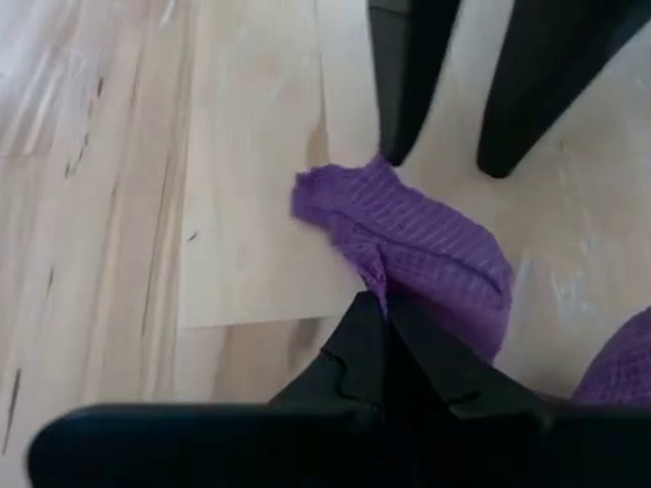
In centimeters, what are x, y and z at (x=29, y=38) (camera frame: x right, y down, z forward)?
(-10.4, -7.2, 15.6)

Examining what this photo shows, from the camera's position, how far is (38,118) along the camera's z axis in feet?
0.465

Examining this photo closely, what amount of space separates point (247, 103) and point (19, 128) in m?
0.073

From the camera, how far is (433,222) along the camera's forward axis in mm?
108

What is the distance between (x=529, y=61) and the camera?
0.358 ft

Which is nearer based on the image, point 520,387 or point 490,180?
point 520,387

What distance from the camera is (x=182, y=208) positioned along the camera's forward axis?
0.127m

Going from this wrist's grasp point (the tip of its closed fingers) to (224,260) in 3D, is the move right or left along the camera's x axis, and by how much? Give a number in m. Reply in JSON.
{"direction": "left", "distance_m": 0.042}

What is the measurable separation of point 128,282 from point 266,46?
0.089 meters

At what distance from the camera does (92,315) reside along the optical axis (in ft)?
0.381

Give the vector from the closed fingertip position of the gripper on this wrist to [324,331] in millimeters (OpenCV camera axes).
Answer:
(-15, 4, 2)

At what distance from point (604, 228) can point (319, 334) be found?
0.271ft

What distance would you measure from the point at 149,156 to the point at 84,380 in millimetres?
65

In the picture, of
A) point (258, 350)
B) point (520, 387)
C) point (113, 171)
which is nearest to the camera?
point (520, 387)

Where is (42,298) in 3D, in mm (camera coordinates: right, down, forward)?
(-75, 15, 119)

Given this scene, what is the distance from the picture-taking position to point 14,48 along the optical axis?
15.4 centimetres

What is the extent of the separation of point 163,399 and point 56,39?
131 millimetres

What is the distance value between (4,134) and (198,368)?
100mm

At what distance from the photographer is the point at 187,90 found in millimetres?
143

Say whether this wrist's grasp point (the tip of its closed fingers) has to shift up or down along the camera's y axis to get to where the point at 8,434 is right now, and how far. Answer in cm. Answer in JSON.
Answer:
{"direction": "down", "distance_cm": 2.8}

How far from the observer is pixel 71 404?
108mm

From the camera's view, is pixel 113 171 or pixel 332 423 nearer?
pixel 332 423

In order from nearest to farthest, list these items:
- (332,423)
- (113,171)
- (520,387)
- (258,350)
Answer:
(332,423) < (520,387) < (258,350) < (113,171)

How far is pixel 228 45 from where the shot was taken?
14.9 centimetres

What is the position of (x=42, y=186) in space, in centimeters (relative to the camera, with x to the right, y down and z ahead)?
(-8.4, -1.7, 13.2)

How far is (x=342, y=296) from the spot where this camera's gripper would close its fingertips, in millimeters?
12

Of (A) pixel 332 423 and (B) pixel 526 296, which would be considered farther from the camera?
(B) pixel 526 296
